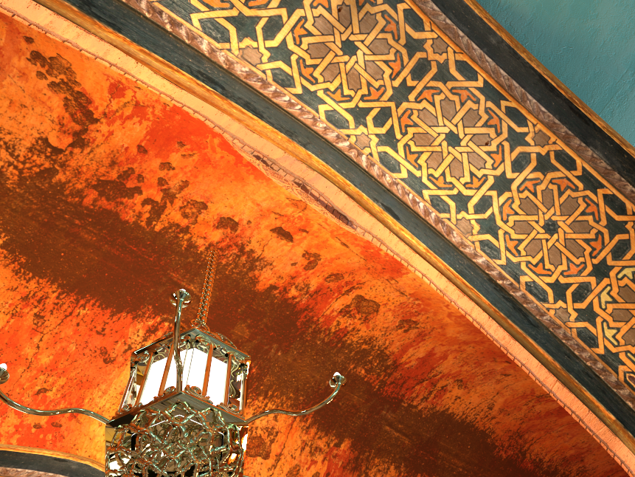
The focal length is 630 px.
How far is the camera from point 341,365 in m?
4.75

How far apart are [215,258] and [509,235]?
1.80 metres

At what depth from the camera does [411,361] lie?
4801mm

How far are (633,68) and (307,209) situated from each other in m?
2.04

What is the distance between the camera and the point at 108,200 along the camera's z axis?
4249mm

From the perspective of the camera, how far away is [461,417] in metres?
5.05

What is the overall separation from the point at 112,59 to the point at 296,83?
747mm

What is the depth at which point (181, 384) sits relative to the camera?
2.33 meters

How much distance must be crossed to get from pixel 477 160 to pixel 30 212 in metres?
2.60

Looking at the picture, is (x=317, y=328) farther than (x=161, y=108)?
Yes

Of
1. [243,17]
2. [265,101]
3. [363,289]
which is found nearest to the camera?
[243,17]

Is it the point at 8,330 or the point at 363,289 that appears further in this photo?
the point at 363,289

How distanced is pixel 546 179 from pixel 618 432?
1357mm

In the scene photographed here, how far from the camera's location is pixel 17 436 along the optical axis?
12.3 feet

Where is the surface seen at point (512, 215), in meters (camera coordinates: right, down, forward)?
(0.99, -0.13, 3.17)

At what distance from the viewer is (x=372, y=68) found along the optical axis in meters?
3.17

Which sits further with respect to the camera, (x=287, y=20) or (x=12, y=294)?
(x=12, y=294)

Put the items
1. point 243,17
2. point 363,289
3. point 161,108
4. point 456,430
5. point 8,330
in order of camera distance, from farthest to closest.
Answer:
point 456,430 → point 363,289 → point 8,330 → point 161,108 → point 243,17

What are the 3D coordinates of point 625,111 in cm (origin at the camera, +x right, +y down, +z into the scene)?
(172, -75, 339)

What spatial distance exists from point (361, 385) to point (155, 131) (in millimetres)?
2263

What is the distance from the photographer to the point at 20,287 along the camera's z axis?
4.14 metres

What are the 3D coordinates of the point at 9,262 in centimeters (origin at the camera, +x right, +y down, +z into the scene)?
(-168, 16, 415)

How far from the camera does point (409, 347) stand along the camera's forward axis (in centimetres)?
473
